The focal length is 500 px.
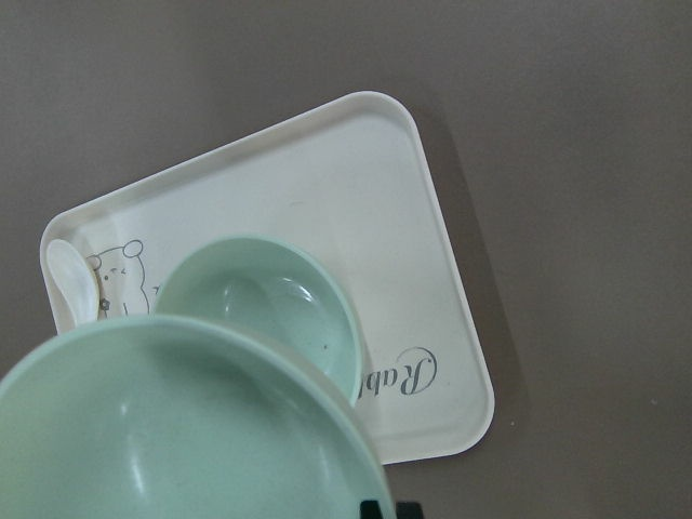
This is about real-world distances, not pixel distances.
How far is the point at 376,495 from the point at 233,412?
0.064 m

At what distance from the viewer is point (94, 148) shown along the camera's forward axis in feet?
1.234

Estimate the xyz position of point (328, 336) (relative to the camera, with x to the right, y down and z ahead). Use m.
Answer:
(-0.012, 0.049, 0.308)

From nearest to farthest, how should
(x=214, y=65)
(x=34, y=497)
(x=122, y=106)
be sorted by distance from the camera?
(x=34, y=497), (x=214, y=65), (x=122, y=106)

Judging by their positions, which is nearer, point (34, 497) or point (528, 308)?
point (34, 497)

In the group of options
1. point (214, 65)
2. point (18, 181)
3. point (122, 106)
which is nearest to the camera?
point (214, 65)

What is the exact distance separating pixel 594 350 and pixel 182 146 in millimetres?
292

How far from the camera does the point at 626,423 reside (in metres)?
0.267

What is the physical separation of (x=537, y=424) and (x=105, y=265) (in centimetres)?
31.6

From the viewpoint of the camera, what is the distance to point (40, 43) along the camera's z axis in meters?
0.390

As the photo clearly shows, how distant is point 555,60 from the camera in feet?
0.889

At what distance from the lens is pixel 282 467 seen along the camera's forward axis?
0.194 m

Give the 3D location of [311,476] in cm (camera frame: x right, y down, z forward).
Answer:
(-1.4, 8.4, 19.3)

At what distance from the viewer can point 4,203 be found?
409 millimetres

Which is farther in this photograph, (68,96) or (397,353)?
(68,96)

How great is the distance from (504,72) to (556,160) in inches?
2.25

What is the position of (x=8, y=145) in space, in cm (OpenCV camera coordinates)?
(-27.6, -9.2, 40.6)

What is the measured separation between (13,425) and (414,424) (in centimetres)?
20.8

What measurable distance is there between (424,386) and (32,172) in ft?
1.130

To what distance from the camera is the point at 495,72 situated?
281mm

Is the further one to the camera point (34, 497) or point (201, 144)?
point (201, 144)

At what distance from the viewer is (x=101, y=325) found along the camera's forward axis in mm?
185

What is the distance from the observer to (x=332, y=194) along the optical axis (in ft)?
1.029
